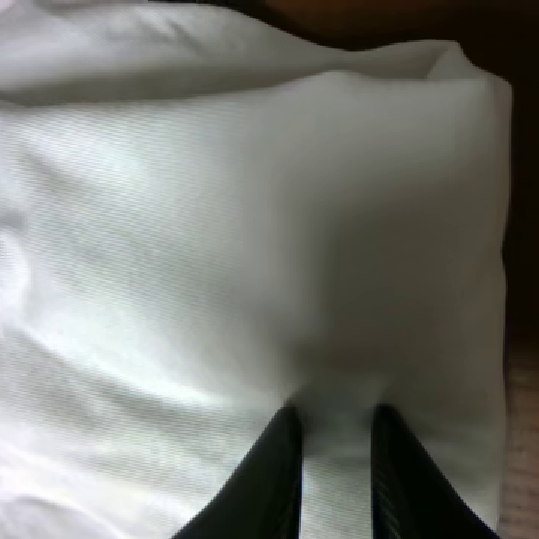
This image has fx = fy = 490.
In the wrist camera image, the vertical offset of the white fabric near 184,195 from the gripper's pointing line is 4.4 cm up.
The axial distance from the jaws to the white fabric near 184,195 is 2.3 cm.
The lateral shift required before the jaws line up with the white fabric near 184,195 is 3.0 cm left.
